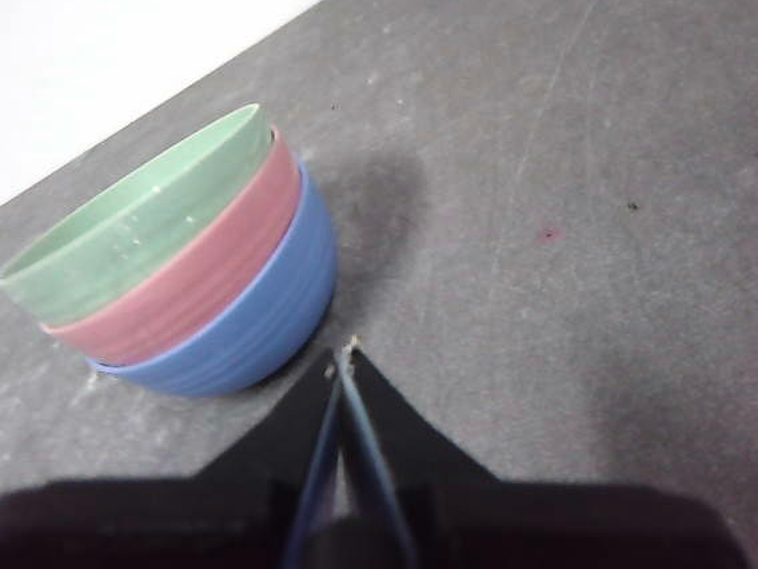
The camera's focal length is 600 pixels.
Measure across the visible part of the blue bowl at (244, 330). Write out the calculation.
Real span ≈ 11.7 cm
Opposite edges: (156, 390), (331, 226)
Span in pixels = √((331 − 156)² + (390 − 226)²) = 240 px
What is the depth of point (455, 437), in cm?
23.9
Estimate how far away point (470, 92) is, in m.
0.401
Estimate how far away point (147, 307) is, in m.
0.241
